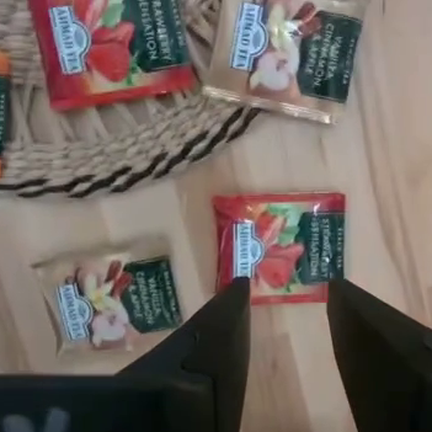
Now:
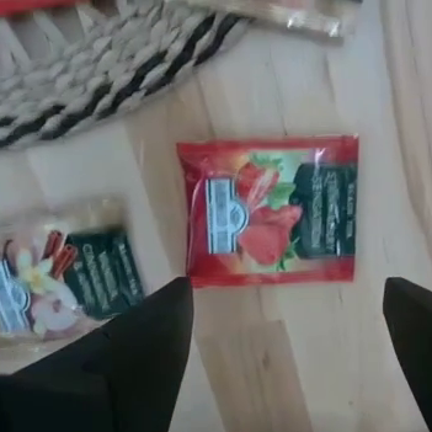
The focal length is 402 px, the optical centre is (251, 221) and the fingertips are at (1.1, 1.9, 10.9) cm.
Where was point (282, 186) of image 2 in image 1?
[289, 229]
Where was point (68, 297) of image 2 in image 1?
[122, 313]
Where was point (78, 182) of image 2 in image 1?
[135, 224]
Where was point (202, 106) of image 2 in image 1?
[231, 170]
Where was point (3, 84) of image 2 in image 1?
[88, 152]
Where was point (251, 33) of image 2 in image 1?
[269, 120]
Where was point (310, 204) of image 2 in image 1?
[310, 243]
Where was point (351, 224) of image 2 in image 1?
[340, 258]
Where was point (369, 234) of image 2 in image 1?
[354, 266]
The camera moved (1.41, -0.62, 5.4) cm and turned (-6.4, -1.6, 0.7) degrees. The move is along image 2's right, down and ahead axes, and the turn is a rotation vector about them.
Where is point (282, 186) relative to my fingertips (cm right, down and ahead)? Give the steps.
Match in image 1: (289, 229)
Lens distortion: small
With the camera's turn undone = (289, 229) rotated by (6.4, 1.6, -0.7) degrees = (300, 183)
Disparity in x = 300 - 282 = 18 px
Pixels from centre = 300 - 251 = 49 px
Depth = (focal length × move right - pixels from centre × move ahead) / disparity = (402 × 1.41 - 49 × 5.4) / 18 = (566.82 - 264.6) / 18 = 302.22 / 18 = 16.8 cm
Right of the camera = (x - centre x) × depth / focal length = (282 - 251) × 16.8 / 402 = 1.3 cm
Down from the camera = (y - centre y) × depth / focal length = (186 - 221) × 16.8 / 402 = -1.5 cm
From the fingertips = (right, down, depth) - fingertips = (1.3, -1.5, 16.8) - (1.1, 1.9, 10.9) = (0.2, -3.4, 5.9) cm
Would closing now pinch that exact spot? no
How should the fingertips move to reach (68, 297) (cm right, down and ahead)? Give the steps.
Match in image 1: (122, 313)
Lens distortion: small
With the camera's turn undone = (122, 313) rotated by (6.4, 1.6, -0.7) degrees = (137, 268)
Disparity in x = 137 - 68 = 69 px
Pixels from centre = 137 - 251 = -114 px
Depth = (focal length × move right - pixels from centre × move ahead) / disparity = (402 × 1.41 - (-114) × 5.4) / 69 = (566.82 - (-615.6)) / 69 = 1182.42 / 69 = 17.1 cm
Right of the camera = (x - centre x) × depth / focal length = (68 - 251) × 17.1 / 402 = -7.8 cm
Down from the camera = (y - centre y) × depth / focal length = (297 - 221) × 17.1 / 402 = 3.2 cm
From the fingertips = (right, down, depth) - fingertips = (-7.8, 3.2, 17.1) - (1.1, 1.9, 10.9) = (-8.9, 1.3, 6.2) cm
Would closing now pinch that exact spot? no
